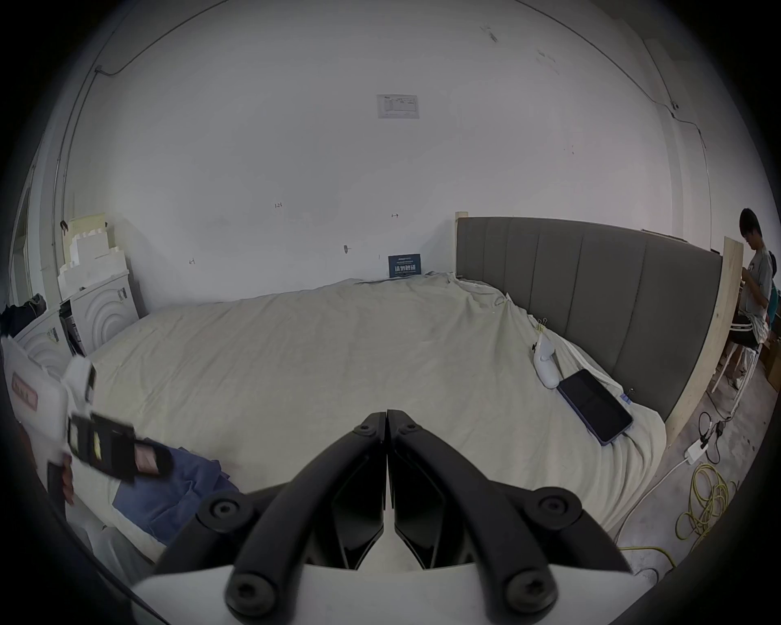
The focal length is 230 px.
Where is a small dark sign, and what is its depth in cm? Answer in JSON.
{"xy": [400, 265], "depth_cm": 124.7}
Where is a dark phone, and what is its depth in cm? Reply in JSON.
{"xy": [581, 383], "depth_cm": 32.9}
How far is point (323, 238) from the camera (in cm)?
113.7
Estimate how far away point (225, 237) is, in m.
1.036
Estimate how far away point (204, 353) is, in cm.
54.2
